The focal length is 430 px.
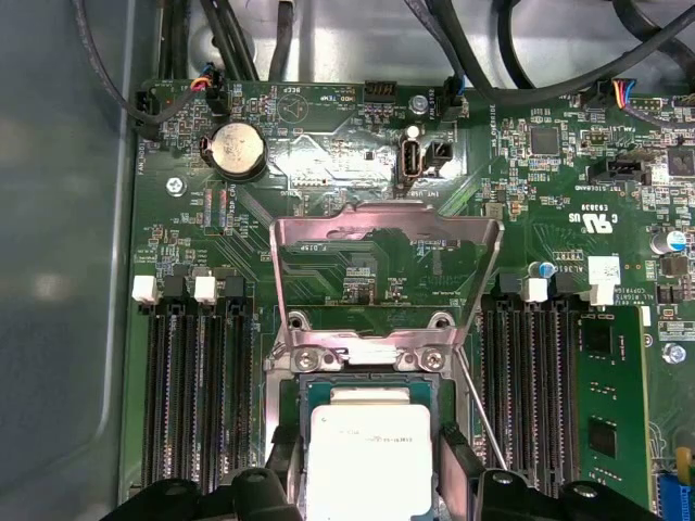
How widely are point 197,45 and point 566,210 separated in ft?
0.565

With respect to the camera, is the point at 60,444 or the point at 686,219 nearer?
the point at 60,444

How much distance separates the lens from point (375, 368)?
0.157 meters

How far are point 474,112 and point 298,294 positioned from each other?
10.2cm

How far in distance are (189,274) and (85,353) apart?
43 millimetres

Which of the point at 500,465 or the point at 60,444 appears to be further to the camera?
the point at 500,465

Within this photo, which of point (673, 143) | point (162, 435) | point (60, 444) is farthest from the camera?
point (673, 143)

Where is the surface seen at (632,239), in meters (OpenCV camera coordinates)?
(0.116, -0.010, 0.172)

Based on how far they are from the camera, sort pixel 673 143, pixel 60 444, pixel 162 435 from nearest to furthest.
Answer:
pixel 60 444 → pixel 162 435 → pixel 673 143

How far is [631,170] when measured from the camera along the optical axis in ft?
0.552

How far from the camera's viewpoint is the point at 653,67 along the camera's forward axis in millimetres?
193

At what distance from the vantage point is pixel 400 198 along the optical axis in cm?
16.9

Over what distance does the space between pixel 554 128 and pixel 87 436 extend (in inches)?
8.12

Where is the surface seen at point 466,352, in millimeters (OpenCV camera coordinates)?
(46, 33, 163)

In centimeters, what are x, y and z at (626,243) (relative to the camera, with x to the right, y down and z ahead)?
(11.3, -0.9, 17.2)

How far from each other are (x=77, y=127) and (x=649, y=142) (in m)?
0.214

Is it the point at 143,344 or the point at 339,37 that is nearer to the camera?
the point at 143,344

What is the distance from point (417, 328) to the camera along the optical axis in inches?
6.45

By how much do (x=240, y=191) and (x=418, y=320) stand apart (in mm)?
85

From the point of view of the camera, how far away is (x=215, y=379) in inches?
6.19

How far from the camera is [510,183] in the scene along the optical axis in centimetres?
17.2

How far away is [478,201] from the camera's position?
17.1cm

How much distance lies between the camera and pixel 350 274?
0.543ft
